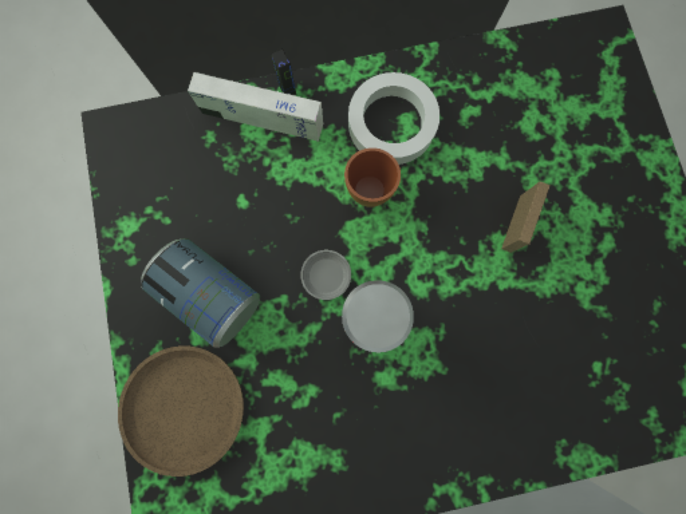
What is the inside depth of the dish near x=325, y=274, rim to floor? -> 9 millimeters
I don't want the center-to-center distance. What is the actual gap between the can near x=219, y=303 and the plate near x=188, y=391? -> 16 millimeters
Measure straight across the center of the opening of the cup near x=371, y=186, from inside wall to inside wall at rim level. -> 56 millimeters
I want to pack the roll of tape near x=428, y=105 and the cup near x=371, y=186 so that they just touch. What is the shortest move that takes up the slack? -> 12 millimeters
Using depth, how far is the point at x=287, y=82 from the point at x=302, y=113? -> 58 millimeters
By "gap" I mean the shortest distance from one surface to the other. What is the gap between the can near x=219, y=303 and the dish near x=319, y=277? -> 52 millimeters
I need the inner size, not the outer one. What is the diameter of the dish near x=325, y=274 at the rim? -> 55 millimeters
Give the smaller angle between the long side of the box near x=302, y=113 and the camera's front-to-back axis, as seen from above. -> 75 deg
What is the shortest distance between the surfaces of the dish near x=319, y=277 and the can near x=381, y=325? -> 11 millimeters
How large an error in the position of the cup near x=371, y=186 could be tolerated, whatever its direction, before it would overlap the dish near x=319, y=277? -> 63 millimeters
